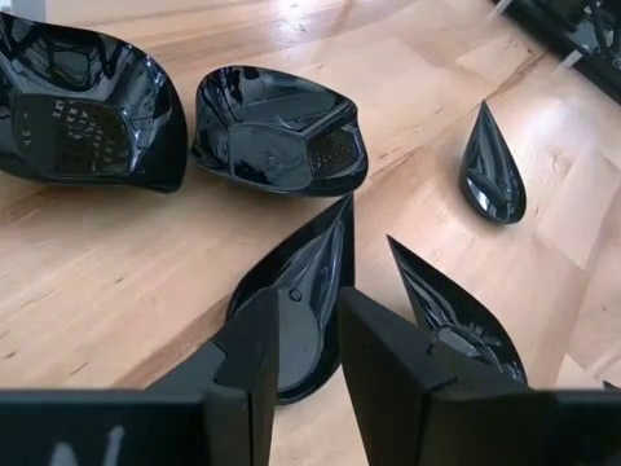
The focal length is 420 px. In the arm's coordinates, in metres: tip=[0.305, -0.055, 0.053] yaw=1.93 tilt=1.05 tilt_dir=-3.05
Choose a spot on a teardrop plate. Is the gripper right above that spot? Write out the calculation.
Teardrop plate: at (300, 304)
Where the gripper would land: (228, 379)
Gap right in the image ≈ 0.024 m
Gap up in the image ≈ 0.029 m
Image right, in the arm's axes = (cos(yaw), sin(yaw)) = (cos(1.93), sin(1.93)) = (-0.352, 0.936)
Image up, in the arm's axes = (-sin(yaw), cos(yaw)) = (-0.936, -0.352)
Move = gap right × image right + gap up × image up = 0.024 × (-0.352, 0.936) + 0.029 × (-0.936, -0.352) = (-0.036, 0.012) m
Goal = tip + move = (0.305, -0.055) + (-0.036, 0.012) = (0.269, -0.043) m
Length of the move = √((-0.036)² + 0.012²) = 0.038 m
Lined up (within 0.02 m)? 0.038 ≥ 0.02, so no
